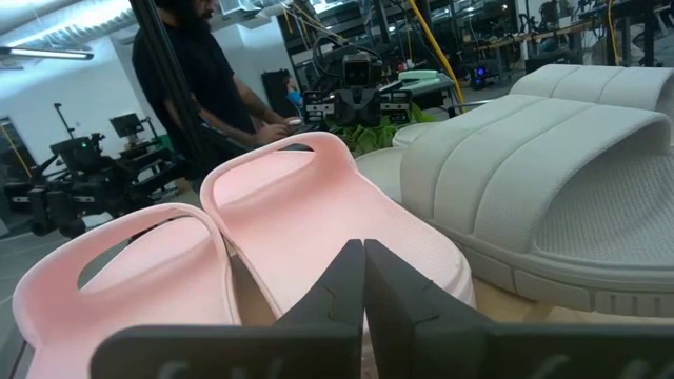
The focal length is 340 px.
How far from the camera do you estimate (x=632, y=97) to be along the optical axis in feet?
0.59

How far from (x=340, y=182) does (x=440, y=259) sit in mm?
90

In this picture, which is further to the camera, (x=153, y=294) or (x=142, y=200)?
(x=142, y=200)

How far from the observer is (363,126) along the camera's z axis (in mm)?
558

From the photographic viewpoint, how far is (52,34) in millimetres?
3650

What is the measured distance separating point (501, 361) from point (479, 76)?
4.18 meters

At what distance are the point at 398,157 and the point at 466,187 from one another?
0.14 meters

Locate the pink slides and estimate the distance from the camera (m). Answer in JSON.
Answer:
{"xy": [296, 222], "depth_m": 0.192}

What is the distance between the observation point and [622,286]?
107 millimetres

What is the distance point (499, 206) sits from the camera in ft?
0.43

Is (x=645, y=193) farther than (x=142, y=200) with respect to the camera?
No

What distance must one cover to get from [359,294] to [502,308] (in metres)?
0.10

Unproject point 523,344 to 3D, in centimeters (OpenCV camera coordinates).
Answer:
(2.0, 1.6, 3.5)

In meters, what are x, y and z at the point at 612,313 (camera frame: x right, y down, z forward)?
(0.092, 0.041, 0.112)

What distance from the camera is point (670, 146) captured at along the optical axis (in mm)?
151

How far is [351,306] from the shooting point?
0.06 meters

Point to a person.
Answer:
[195, 74]

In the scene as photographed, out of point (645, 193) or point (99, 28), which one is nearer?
point (645, 193)

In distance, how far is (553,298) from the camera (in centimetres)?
12.1
